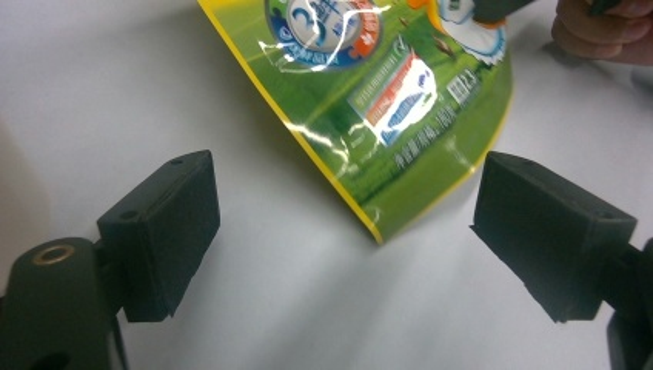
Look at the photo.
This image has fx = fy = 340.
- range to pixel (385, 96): 122 millimetres
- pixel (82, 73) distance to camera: 118 millimetres
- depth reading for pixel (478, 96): 137 millimetres
